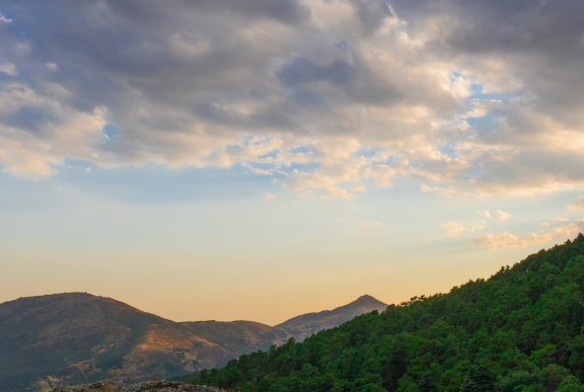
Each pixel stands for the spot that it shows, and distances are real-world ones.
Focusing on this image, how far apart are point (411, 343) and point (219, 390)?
6197cm

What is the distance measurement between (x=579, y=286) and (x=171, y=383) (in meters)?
70.0

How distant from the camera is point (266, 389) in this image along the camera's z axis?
66.8 m

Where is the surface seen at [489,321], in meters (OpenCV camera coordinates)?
(28.96, 18.39, 67.78)

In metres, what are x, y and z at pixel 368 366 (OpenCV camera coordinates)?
(10.77, 23.47, 65.32)

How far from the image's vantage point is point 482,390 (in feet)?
142

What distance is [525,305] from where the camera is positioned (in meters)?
68.1

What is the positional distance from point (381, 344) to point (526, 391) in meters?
35.9

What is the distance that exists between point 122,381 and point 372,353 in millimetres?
63734

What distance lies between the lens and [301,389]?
205 ft

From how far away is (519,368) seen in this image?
47.9 meters

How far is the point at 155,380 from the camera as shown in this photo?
9679 millimetres

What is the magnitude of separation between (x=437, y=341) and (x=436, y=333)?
5.17 m

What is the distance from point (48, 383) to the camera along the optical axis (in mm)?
10135

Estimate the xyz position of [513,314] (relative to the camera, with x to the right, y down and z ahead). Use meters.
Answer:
(30.55, 16.31, 63.44)

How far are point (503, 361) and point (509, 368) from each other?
1.03m

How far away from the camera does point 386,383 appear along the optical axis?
208ft

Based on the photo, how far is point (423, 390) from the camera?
4823 cm
